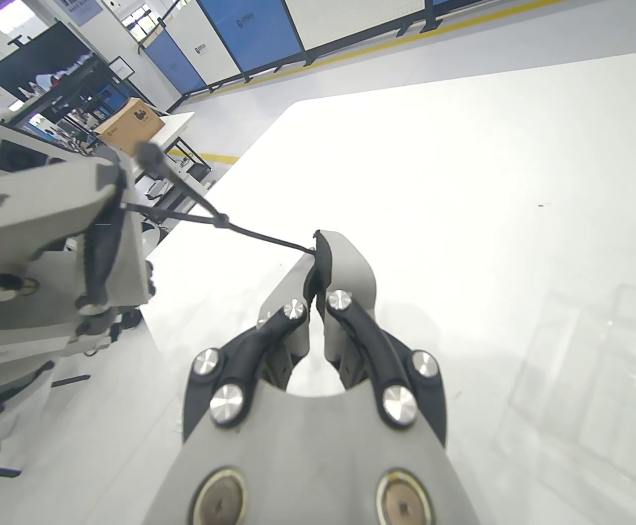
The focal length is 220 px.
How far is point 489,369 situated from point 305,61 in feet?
11.269

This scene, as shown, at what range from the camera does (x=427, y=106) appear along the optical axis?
13.23 inches

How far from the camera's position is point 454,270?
207 millimetres

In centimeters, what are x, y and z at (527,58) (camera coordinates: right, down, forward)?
(109.9, -105.7, 124.2)

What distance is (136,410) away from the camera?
3.703 ft

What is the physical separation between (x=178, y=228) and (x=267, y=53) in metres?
3.440

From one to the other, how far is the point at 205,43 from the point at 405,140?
4426 millimetres

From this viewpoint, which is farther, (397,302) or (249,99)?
(249,99)

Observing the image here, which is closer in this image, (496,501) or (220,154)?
(496,501)

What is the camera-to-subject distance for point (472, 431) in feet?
0.492

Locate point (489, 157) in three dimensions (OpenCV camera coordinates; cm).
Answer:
(17.6, -10.0, 24.8)

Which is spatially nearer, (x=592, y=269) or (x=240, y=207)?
(x=592, y=269)

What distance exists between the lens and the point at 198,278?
1.171 feet

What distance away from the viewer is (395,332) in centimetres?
20.3

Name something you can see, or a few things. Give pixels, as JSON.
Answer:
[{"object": "small thickening", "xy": [221, 218]}]

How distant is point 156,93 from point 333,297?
5568 mm

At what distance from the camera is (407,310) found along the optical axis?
20.8 cm

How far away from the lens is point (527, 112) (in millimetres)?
255
